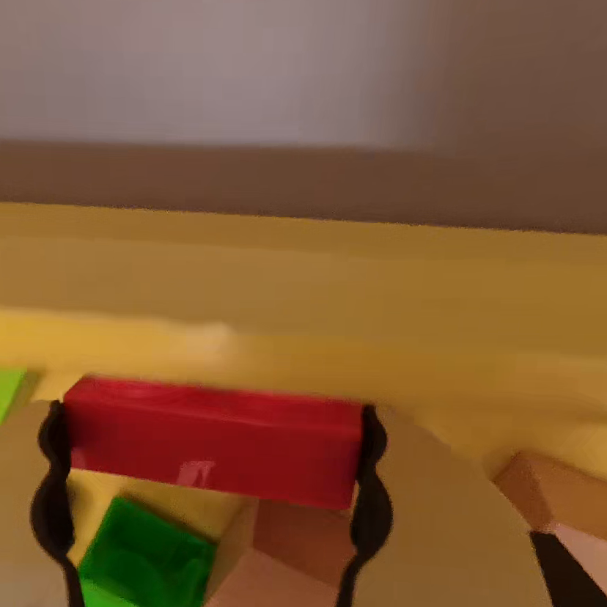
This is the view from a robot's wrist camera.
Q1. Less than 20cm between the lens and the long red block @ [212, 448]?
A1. yes

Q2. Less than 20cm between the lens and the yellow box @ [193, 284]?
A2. yes

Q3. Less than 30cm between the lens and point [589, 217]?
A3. yes

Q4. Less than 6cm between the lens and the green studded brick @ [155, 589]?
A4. no

